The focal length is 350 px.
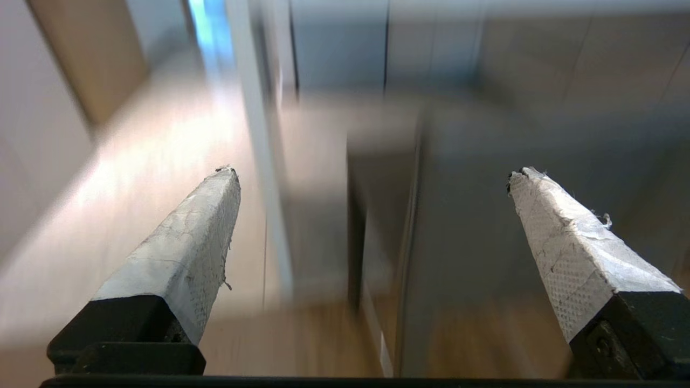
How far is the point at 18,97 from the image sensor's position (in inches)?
53.36

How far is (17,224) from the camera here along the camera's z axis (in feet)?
4.19

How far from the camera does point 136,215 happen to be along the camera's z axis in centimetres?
140.8

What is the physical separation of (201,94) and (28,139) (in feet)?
3.83

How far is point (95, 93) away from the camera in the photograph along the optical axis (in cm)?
198.3

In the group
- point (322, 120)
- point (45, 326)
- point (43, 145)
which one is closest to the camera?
point (45, 326)

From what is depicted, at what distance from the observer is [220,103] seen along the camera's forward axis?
228.5 cm

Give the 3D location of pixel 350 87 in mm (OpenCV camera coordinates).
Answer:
(29, -778, 2442)

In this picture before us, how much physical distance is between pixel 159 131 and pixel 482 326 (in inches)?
75.47

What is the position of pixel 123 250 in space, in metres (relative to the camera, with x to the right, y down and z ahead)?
(-0.799, 0.186, 1.250)

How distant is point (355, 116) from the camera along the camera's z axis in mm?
2120

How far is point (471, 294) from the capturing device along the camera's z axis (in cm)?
41.1

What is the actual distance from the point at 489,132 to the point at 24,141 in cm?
175.2

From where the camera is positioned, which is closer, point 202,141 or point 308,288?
point 308,288

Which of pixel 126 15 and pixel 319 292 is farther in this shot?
pixel 126 15

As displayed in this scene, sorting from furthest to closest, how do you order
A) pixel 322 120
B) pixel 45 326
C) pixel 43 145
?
pixel 322 120, pixel 43 145, pixel 45 326

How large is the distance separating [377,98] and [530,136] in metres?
2.14

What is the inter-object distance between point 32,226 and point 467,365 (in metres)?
1.63

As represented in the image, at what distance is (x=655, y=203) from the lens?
360mm

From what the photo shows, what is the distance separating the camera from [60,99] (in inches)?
62.70

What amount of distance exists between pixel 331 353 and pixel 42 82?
1.65m

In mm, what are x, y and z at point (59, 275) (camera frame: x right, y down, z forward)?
(-961, 257, 1162)

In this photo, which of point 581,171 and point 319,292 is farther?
point 319,292
